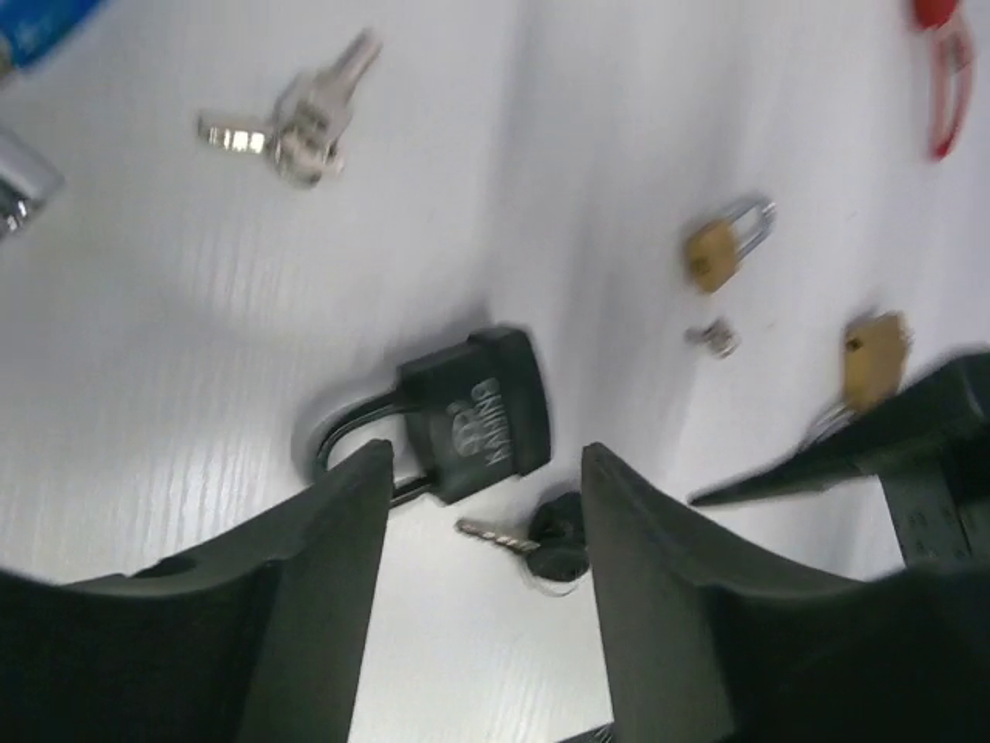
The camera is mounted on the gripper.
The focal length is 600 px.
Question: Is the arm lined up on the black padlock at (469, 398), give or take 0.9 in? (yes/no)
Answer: No.

